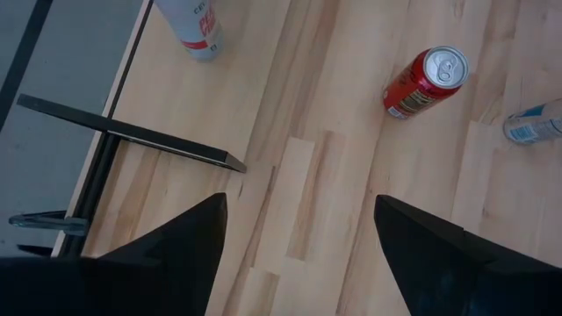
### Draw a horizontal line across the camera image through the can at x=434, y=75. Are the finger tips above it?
No

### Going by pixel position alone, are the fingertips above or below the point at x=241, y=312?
Above

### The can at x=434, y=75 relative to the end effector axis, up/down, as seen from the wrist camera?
36 millimeters up

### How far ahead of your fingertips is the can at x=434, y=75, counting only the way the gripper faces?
About 251 millimeters

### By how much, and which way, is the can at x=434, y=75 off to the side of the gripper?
167 millimeters right

